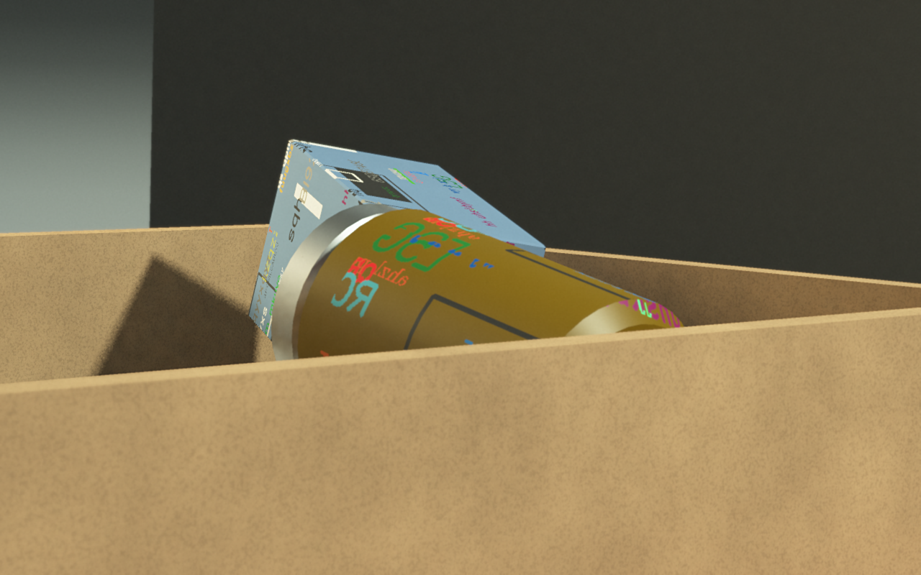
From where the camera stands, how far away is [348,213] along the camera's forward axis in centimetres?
88.7

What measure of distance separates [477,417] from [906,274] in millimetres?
4186

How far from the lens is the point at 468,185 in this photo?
18.438ft

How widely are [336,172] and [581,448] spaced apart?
1.020ft

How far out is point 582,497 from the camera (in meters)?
0.736

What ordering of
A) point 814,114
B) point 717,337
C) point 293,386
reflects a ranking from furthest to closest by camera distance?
point 814,114
point 717,337
point 293,386

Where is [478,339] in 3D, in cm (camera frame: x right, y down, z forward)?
(0.5, 1.6, 81.3)

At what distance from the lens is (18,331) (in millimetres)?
1073

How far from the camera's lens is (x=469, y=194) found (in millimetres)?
1046

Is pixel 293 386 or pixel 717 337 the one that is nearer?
pixel 293 386

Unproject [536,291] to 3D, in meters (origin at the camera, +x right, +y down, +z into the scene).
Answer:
(0.023, 0.001, 0.818)

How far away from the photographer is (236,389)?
641 mm

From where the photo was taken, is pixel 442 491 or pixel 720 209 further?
pixel 720 209

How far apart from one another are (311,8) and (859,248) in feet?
5.247

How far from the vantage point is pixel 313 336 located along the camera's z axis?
862 millimetres

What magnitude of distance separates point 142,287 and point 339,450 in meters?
0.464

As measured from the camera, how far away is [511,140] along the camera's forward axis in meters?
5.523

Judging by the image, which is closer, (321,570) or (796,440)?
(321,570)

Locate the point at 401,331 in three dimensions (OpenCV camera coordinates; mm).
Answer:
(-18, 14, 834)

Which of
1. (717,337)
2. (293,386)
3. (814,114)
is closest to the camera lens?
(293,386)

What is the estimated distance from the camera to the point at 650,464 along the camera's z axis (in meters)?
0.757

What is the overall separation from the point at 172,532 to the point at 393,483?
0.073 metres

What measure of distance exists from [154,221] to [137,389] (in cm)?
582.0
